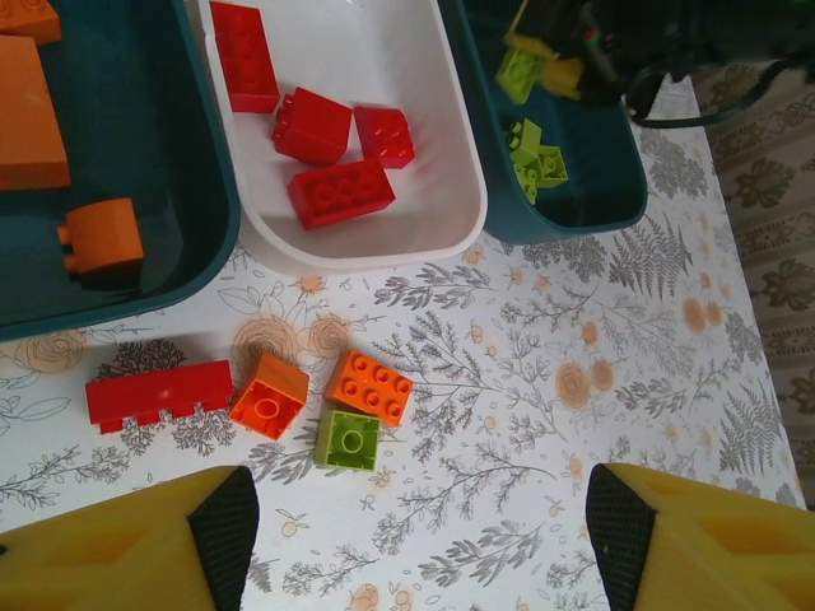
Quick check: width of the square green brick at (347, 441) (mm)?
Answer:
35 millimeters
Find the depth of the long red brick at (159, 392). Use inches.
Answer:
9.3 inches
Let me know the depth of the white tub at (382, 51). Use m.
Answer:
0.382 meters
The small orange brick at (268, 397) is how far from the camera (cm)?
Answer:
27.1 centimeters
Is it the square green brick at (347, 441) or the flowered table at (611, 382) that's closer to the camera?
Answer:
The square green brick
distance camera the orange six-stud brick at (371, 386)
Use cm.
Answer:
30.7 centimeters
